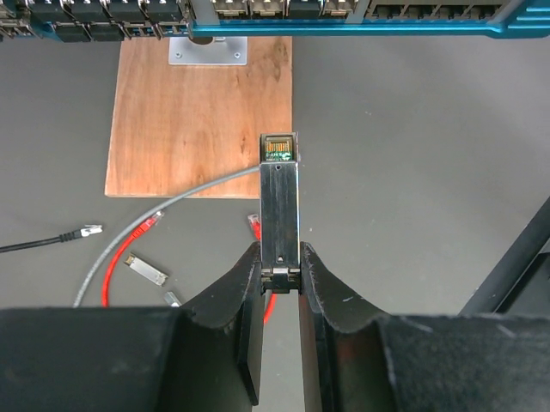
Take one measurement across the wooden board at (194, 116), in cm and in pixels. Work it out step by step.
True size ~ 22.1 cm
Endpoints: (113, 116), (290, 116)
Size in the image = 290 - 113 = 177 px
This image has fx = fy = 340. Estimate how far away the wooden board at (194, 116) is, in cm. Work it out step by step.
Depth = focal length * true size / size in the image = 340 * 22.1 / 177 = 42.5 cm
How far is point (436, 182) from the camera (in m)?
0.419
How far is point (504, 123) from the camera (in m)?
0.435
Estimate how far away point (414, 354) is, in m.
0.031
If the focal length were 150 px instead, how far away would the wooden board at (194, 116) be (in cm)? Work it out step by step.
Depth = focal length * true size / size in the image = 150 * 22.1 / 177 = 18.7 cm
